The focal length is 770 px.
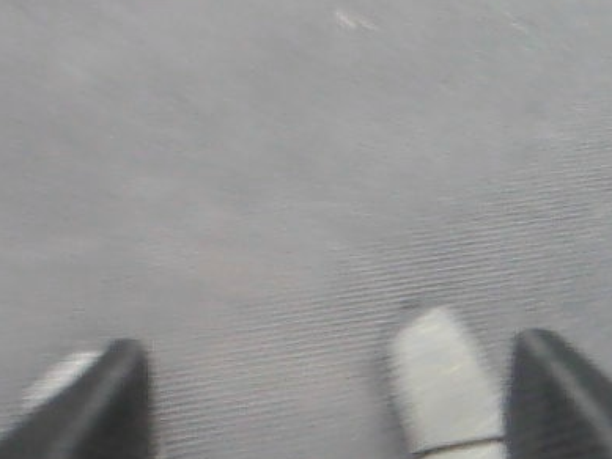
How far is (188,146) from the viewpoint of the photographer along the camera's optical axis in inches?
12.83

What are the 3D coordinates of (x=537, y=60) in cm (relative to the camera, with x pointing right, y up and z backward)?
(10.3, 7.5, -34.0)

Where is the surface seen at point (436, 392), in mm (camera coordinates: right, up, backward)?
(45, -55, -267)

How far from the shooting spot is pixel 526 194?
312mm

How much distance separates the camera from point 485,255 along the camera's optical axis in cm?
30.1

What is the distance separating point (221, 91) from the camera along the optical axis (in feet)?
1.107

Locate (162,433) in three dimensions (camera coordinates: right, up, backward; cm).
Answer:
(-5.0, -7.1, -27.7)

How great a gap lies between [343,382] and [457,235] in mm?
74

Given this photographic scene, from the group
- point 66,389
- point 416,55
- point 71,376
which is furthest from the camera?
point 416,55

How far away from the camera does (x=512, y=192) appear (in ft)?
1.024

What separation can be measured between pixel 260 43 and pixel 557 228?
0.153 metres

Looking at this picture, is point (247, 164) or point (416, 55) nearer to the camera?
point (247, 164)

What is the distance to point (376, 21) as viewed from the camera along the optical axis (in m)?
0.353

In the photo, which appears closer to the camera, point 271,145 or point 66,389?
point 66,389

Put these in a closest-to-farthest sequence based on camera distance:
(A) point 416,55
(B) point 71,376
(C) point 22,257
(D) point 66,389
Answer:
(D) point 66,389
(B) point 71,376
(C) point 22,257
(A) point 416,55

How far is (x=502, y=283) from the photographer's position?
296 mm

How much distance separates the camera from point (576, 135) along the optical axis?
322mm

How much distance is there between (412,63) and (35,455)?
284mm

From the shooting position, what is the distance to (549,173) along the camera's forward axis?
315 millimetres

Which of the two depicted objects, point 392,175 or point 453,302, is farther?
point 392,175

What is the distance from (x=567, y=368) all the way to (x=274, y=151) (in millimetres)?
235

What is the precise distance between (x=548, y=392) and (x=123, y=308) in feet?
0.727

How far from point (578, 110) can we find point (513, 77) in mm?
31
